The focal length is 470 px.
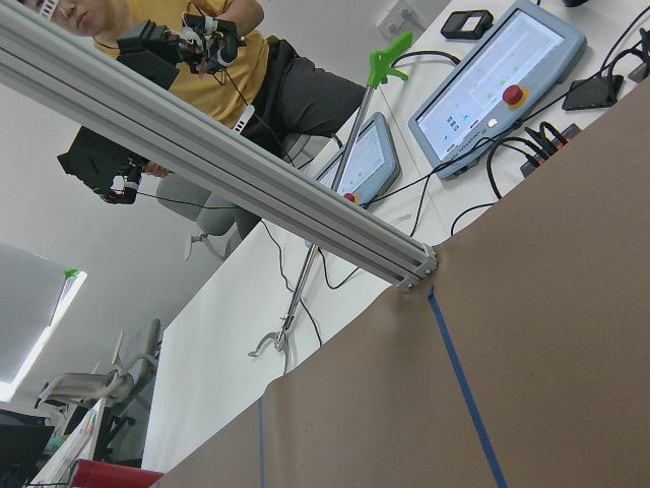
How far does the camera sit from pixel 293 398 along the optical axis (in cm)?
75.8

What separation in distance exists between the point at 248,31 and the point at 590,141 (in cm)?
121.3

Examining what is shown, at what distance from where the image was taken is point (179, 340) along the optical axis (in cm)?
158.3

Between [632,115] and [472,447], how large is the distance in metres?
0.38

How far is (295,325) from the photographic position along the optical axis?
1044mm

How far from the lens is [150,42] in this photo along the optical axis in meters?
1.00

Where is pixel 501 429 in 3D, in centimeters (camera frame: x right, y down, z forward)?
(17.3, 18.5, 46.3)

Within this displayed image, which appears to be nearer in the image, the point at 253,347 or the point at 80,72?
the point at 80,72

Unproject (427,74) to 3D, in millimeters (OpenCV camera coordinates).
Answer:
(222, -369, 1035)

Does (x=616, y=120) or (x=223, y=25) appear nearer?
(x=616, y=120)

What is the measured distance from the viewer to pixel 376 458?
0.57 metres

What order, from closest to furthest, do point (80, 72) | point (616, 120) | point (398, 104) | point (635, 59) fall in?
point (80, 72) → point (616, 120) → point (635, 59) → point (398, 104)

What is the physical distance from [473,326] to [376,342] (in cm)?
16.1

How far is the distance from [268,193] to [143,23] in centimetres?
75.8

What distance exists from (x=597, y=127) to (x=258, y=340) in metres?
0.87

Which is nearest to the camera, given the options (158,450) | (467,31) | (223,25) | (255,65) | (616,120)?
(616,120)

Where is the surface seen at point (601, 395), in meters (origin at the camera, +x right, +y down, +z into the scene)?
(0.238, 0.133, 0.405)

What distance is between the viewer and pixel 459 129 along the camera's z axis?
82.4cm

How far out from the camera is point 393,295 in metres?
0.67

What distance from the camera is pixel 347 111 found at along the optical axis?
1390mm

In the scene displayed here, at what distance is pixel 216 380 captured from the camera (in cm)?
123.4

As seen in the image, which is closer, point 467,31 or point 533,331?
point 533,331

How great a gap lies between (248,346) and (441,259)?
698mm
